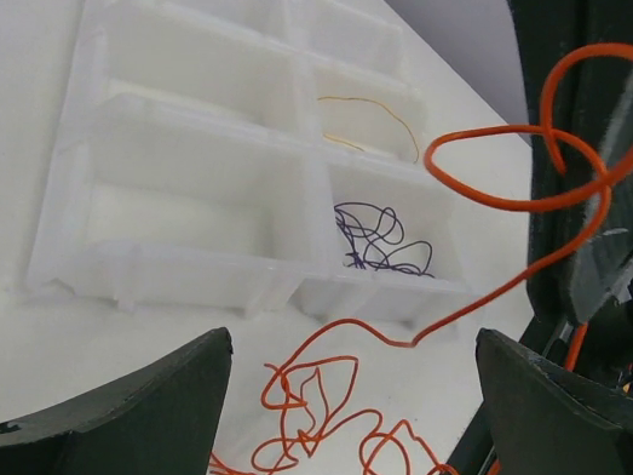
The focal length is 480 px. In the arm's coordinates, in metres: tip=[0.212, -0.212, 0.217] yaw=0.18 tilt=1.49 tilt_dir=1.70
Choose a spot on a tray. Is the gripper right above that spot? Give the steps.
Tray: at (75, 144)
Going straight down, the gripper lands at: (205, 472)
Error right in the image ~ -0.133 m
Error up in the image ~ 0.193 m
Image right, in the arm's axes = (cos(yaw), sin(yaw)) = (cos(0.18), sin(0.18)) = (0.984, 0.179)
Image up, in the arm's axes = (-sin(yaw), cos(yaw)) = (-0.179, 0.984)
Move = error right * image right + error up * image up = -0.133 * (0.984, 0.179) + 0.193 * (-0.179, 0.984) = (-0.165, 0.166) m
Goal = tip + move = (0.212, -0.212) + (-0.165, 0.166) = (0.047, -0.046) m
Distance to move = sqrt((-0.165)**2 + 0.166**2) = 0.234 m
Lined up (within 0.02 m)? 0.234 >= 0.02, so no
